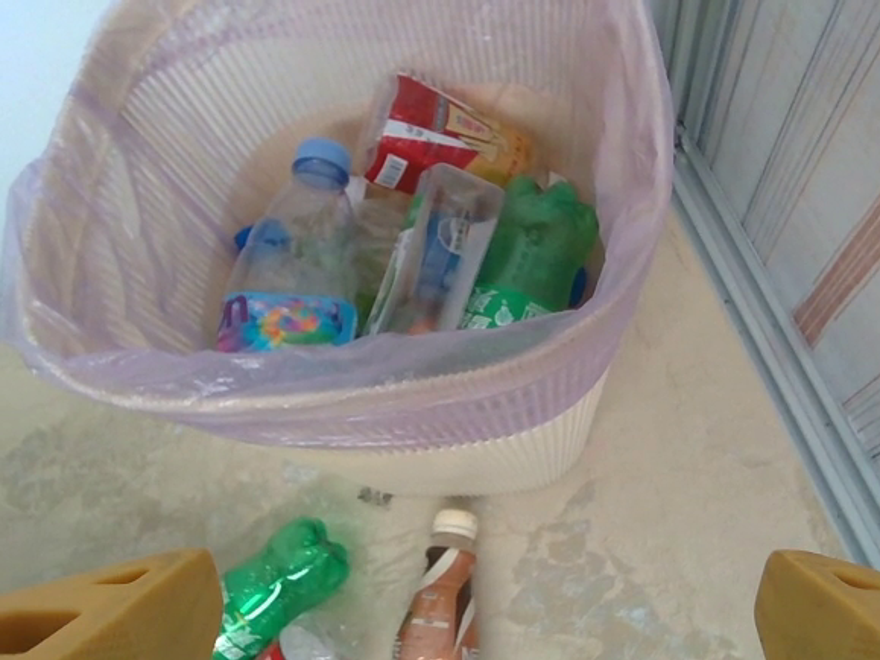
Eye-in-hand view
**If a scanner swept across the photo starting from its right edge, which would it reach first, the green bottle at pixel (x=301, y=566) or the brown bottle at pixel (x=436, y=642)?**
the brown bottle

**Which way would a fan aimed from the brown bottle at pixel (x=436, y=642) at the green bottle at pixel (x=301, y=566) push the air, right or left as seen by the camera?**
left

